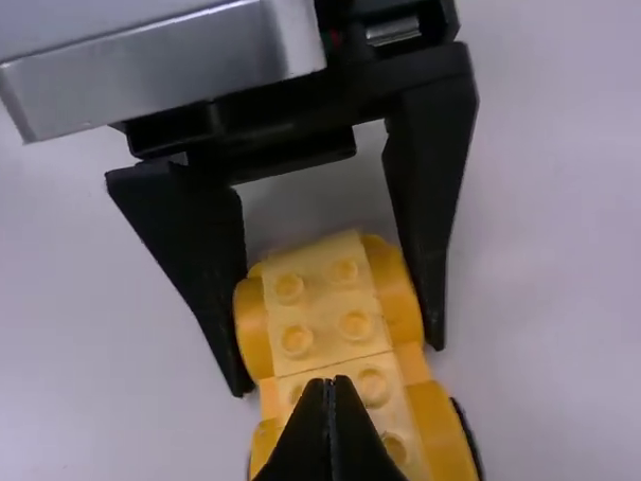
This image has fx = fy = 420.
- How much farther from the camera is the spot at 290,283 than the spot at 361,422?
A) 7.1 in
B) 3.7 in
C) 2.0 in
- C
- What's the depth to the spot at 209,315?
A) 5.0 in
B) 2.0 in
C) 1.3 in
D) 3.1 in
- A
- What depth would a depth sensor at the camera report for the spot at 124,415?
A) 5.8 in
B) 9.1 in
- A
- depth of the spot at 408,465
A) 3.7 in
B) 6.1 in
- A
- From this vantage point, how far off is the spot at 154,317?
A) 9.1 in
B) 4.6 in
C) 12.7 in
D) 6.5 in
- D
- Quick one: depth of the spot at 388,59?
A) 4.1 in
B) 7.1 in
C) 12.4 in
- A
- Straight-line distance, the spot at 361,422 to the spot at 408,465?
A) 2.6 in
B) 4.9 in
C) 0.7 in
D) 1.4 in
- D
